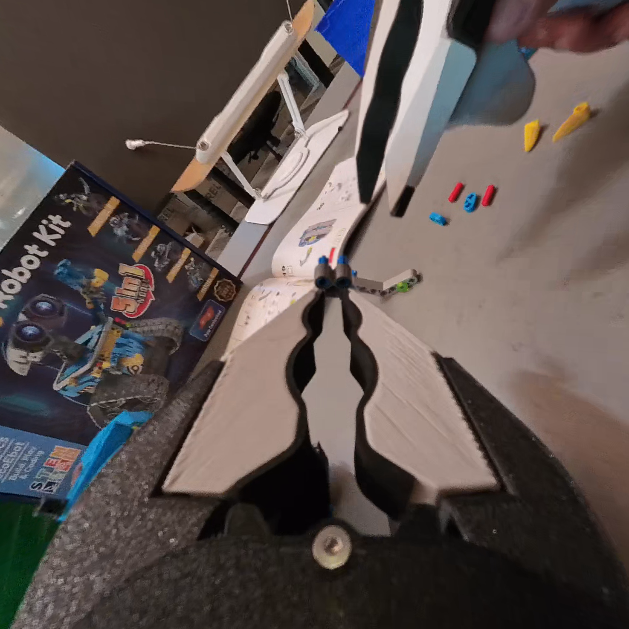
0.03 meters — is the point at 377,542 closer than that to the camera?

no

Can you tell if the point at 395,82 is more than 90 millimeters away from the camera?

yes

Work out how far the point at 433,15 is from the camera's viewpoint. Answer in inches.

4.9 inches or so.

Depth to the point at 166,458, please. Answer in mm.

I'd estimate 70 millimeters.

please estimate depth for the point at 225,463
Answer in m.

Roughly 0.068 meters.

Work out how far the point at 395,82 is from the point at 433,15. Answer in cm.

Looks like 4.7 centimeters.

